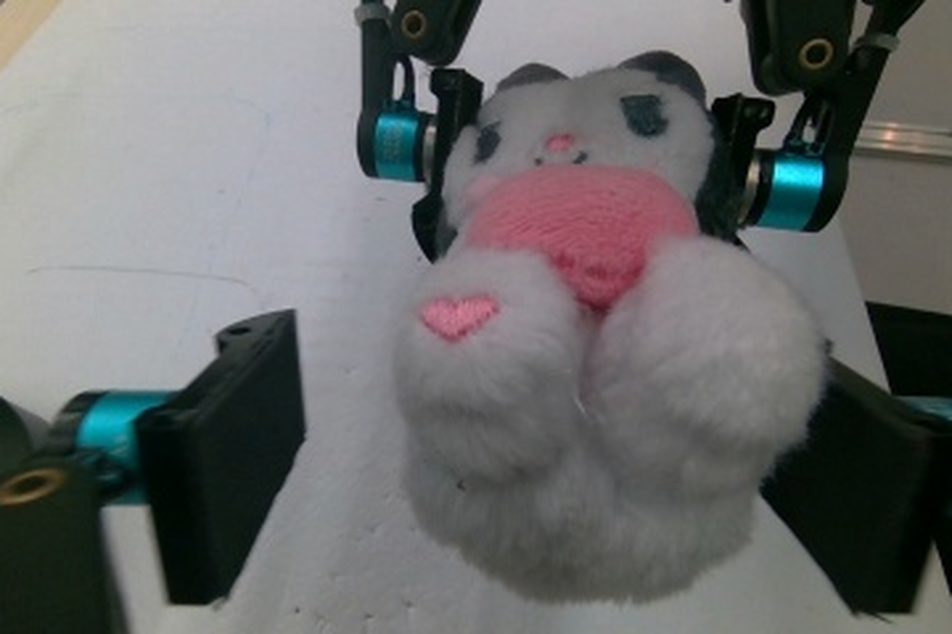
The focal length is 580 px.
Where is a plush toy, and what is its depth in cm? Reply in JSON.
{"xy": [612, 350], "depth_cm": 5.0}
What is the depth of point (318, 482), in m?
0.22
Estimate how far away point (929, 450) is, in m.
0.07
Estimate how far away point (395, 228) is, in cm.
28.3
